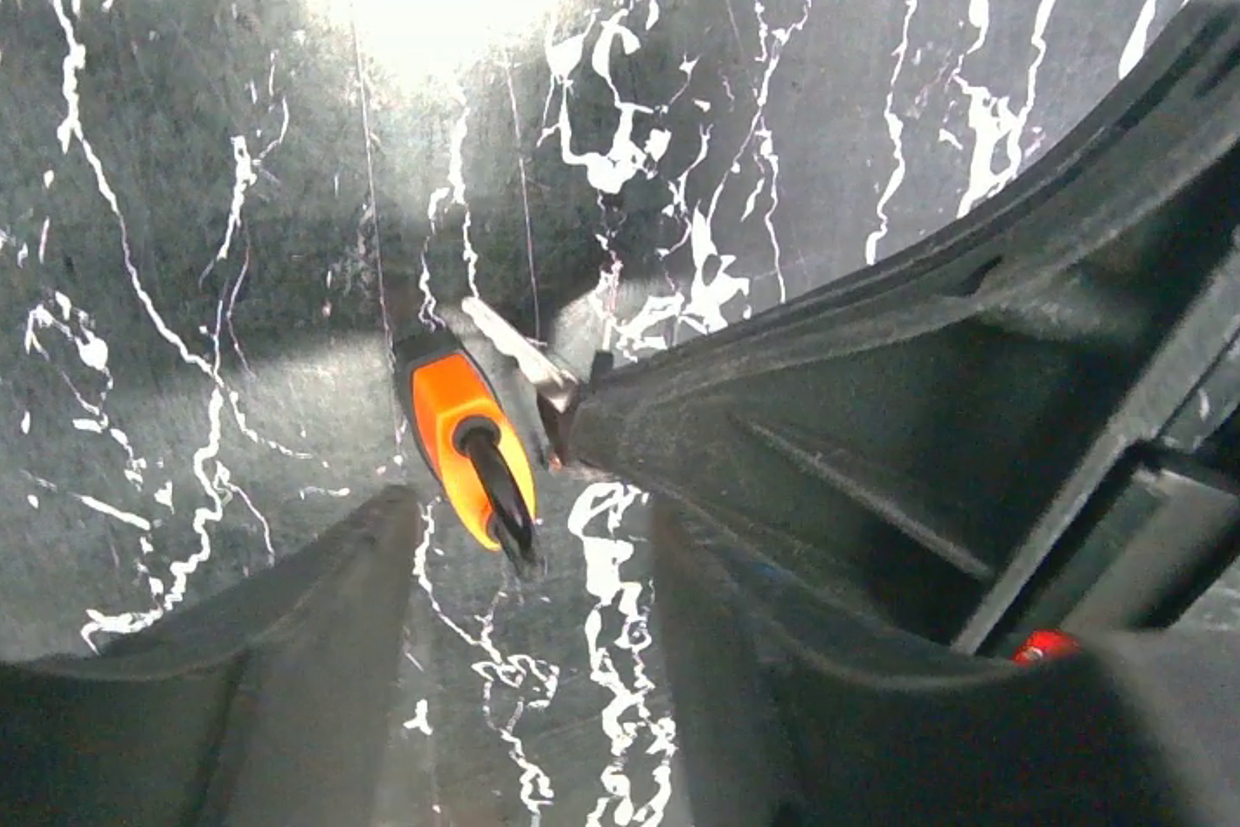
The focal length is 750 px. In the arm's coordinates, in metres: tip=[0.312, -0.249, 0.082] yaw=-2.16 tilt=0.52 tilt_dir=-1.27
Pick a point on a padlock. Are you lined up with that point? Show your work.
Padlock: at (462, 424)
Where the gripper would land: (510, 477)
Error right in the picture: about -0.007 m
Error up in the picture: about 0.006 m
Picture right, in the arm's axes = (cos(yaw), sin(yaw)) = (cos(-2.16), sin(-2.16)) = (-0.556, -0.831)
Picture up, in the arm's axes = (-sin(yaw), cos(yaw)) = (0.831, -0.556)
Move = error right * picture right + error up * picture up = -0.007 * (-0.556, -0.831) + 0.006 * (0.831, -0.556) = (0.009, 0.002) m
New position = tip + move = (0.312, -0.249) + (0.009, 0.002) = (0.321, -0.247) m
Distance to move = sqrt(0.009^2 + 0.002^2) = 0.009 m
Lined up (within 0.02 m)? 0.009 < 0.02, so yes
